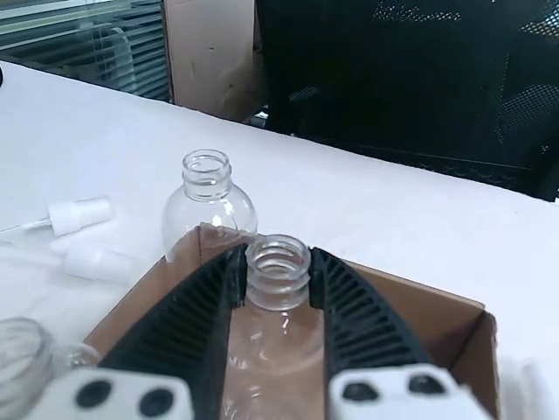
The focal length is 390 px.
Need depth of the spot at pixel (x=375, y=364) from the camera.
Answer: 3.4 in.
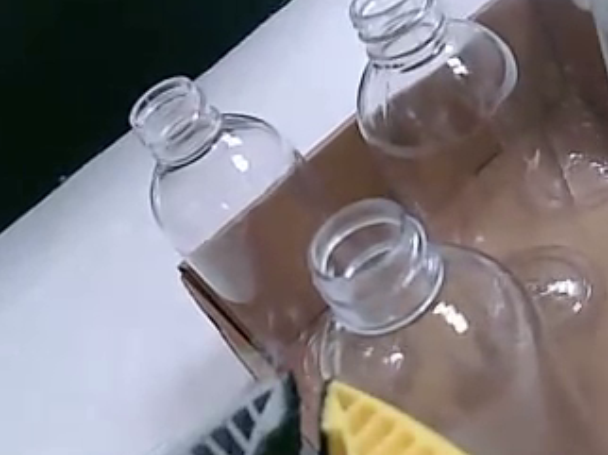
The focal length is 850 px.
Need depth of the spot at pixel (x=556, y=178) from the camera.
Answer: 11.5 in.
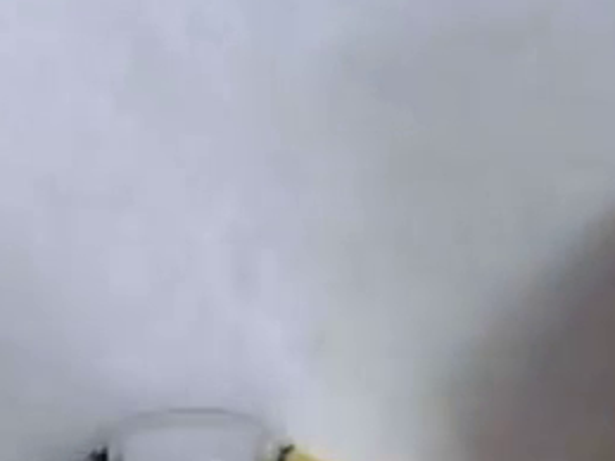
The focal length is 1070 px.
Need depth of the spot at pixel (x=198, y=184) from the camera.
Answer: 5.5 in.
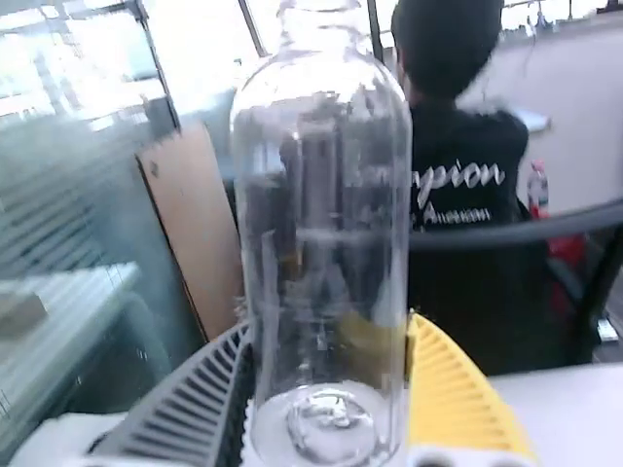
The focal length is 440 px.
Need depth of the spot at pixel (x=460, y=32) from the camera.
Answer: 22.8 in.
